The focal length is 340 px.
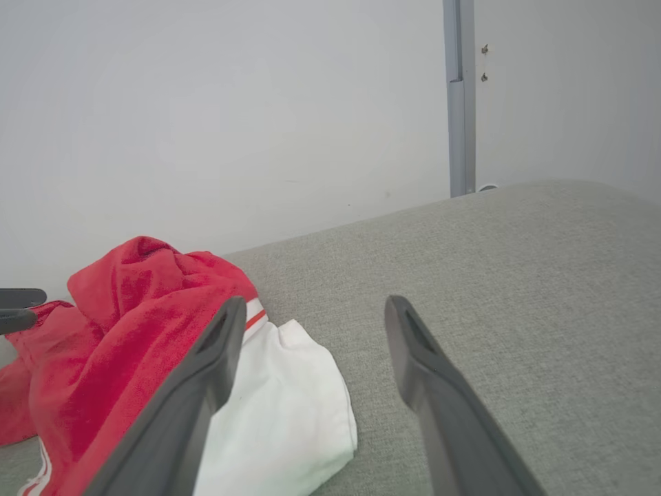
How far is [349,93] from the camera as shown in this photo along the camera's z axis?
18.97 inches

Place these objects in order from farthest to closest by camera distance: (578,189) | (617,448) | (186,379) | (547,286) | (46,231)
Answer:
(46,231) > (578,189) > (547,286) > (617,448) > (186,379)

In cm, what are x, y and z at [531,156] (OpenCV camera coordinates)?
(34.9, -15.9, 61.4)

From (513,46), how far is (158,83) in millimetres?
519

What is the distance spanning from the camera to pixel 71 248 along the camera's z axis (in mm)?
527

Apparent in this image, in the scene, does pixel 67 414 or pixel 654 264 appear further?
pixel 654 264

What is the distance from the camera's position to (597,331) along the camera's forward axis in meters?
0.206

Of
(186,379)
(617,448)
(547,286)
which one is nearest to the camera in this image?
(186,379)

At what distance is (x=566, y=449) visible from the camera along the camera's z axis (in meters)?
0.158

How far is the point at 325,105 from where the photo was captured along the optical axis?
0.484m

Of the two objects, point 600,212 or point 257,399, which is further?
point 600,212

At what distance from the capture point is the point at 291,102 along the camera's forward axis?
47.5 cm

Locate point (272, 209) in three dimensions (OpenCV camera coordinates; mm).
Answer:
(-95, -62, 547)

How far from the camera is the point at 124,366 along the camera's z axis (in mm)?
176

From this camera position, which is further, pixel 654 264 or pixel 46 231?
pixel 46 231

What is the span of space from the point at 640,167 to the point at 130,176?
89.5 cm

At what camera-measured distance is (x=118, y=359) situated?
0.174 m

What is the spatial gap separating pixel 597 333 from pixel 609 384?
3.5 centimetres

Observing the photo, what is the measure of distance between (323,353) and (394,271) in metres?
0.104

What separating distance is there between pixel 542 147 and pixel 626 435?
56.9cm

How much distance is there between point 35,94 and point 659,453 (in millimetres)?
665

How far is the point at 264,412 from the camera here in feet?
0.622

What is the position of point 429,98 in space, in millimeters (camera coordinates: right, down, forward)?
(142, -216, 501)
